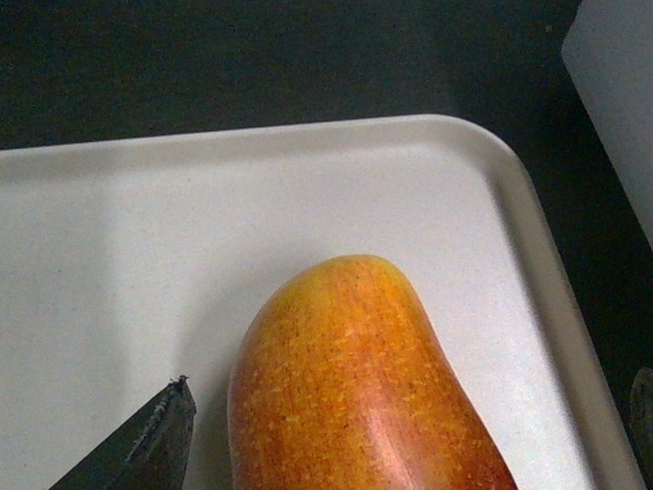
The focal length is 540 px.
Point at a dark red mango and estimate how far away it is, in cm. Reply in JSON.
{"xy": [377, 442], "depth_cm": 10.0}
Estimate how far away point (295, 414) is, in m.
0.103
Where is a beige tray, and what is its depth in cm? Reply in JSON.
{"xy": [84, 258], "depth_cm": 17.3}
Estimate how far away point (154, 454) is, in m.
0.084
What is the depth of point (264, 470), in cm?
10.2
